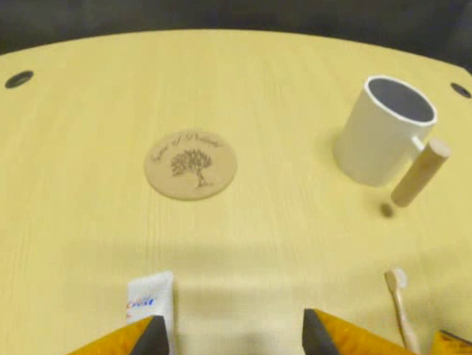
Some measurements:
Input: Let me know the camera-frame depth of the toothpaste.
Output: about 0.224 meters
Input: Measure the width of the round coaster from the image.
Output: about 0.099 meters
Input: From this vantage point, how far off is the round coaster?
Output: about 0.325 meters
